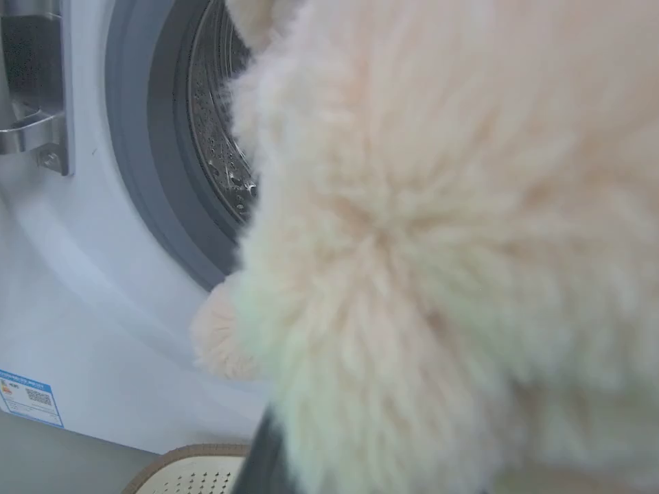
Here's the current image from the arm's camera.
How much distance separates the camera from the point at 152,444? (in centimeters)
43.1 cm
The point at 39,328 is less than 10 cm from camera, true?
No
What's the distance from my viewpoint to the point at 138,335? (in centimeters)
31.3 cm
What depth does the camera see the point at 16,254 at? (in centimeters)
27.2 cm
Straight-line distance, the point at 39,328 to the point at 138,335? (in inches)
3.6 in
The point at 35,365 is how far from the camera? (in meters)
0.360 m
